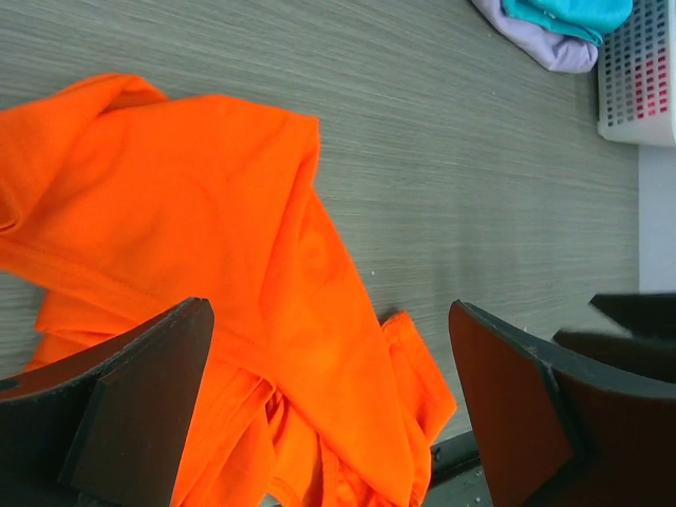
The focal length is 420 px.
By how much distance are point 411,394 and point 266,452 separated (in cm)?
16.2

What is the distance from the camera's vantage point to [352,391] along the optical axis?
0.33m

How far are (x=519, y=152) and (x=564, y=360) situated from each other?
0.46 metres

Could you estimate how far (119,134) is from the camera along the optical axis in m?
0.23

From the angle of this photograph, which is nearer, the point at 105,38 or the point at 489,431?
the point at 489,431

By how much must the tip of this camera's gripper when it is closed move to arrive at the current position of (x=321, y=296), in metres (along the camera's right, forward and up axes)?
(-0.010, 0.166, -0.012)

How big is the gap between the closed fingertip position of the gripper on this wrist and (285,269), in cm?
13.5

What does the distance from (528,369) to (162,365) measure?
8.8 cm

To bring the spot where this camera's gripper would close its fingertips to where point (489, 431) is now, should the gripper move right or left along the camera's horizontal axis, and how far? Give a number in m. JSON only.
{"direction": "right", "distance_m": 0.044}

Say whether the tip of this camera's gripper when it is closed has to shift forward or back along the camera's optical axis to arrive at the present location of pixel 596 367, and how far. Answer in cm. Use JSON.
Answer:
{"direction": "back", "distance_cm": 6.5}

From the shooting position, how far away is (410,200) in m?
0.39

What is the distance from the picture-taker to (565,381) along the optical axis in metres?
0.07

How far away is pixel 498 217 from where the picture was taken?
1.534 ft

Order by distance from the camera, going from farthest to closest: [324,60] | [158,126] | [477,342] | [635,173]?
[635,173] > [324,60] > [158,126] > [477,342]

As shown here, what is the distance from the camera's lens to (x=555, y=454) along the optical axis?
3.07 inches

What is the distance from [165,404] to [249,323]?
0.487 feet

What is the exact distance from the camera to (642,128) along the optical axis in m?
0.55

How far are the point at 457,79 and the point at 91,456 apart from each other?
17.66 inches

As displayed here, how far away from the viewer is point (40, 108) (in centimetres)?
20.1

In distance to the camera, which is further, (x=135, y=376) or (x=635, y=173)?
(x=635, y=173)

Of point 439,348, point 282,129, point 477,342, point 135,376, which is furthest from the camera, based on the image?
point 439,348

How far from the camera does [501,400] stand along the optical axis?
10.3cm

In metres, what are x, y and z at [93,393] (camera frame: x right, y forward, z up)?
(-0.045, 0.076, -0.025)

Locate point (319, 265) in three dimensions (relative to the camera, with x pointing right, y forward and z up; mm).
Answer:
(-15, 319, -8)

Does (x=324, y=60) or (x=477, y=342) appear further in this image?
(x=324, y=60)

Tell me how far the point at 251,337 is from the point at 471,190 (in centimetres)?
29.4

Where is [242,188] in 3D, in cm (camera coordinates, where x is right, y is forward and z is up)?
(-6.2, 26.7, 4.3)
